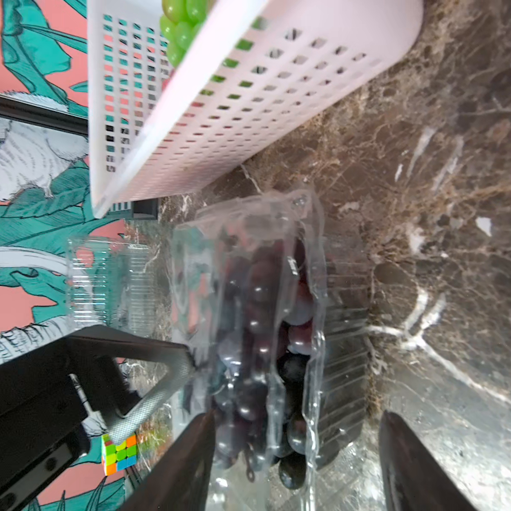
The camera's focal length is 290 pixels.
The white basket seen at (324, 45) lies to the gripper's right.
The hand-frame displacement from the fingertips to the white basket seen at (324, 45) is 1.2 cm to the right, 11.0 cm up and 8.1 cm forward.
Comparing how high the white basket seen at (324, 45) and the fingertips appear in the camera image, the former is higher.
